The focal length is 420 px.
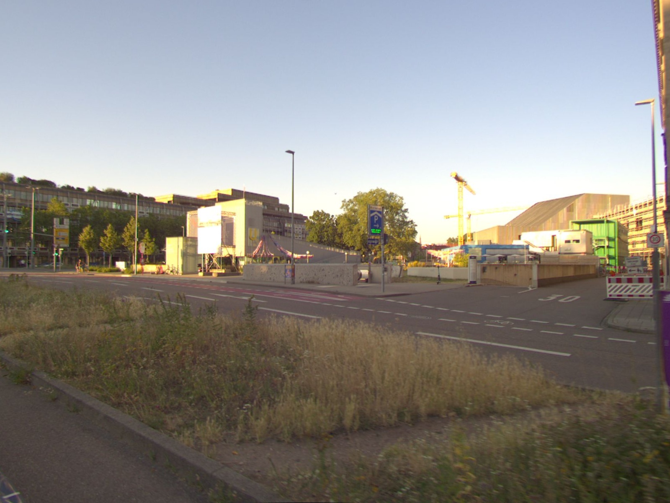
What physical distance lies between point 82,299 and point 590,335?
487 inches

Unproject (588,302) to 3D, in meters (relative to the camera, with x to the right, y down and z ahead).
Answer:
(10.61, 2.05, 18.31)

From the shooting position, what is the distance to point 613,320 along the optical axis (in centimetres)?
1223

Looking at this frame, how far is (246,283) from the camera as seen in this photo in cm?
2949

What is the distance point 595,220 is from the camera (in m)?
70.7

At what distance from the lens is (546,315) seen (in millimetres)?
13825

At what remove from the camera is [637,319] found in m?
12.3

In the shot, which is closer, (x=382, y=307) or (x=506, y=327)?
(x=506, y=327)

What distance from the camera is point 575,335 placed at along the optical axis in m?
9.82

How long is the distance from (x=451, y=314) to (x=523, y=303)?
17.8 feet

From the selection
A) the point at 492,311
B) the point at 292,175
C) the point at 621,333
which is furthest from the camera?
the point at 292,175

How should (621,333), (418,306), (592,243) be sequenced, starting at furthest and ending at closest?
1. (592,243)
2. (418,306)
3. (621,333)

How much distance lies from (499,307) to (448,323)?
5.80 metres

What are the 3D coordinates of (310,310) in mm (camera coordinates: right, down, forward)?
(-783, 1811, 13252)

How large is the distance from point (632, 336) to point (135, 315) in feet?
37.1

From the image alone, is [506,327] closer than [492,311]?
Yes

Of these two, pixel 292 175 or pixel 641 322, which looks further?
pixel 292 175

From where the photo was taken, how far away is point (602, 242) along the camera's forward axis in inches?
2761

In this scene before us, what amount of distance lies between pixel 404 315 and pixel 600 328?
4.87 meters

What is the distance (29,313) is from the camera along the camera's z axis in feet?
27.8

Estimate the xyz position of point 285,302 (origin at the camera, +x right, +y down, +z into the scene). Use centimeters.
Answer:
(-193, 188, 1602)

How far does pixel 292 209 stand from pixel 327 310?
15.5m

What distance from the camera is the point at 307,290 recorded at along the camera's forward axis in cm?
2365
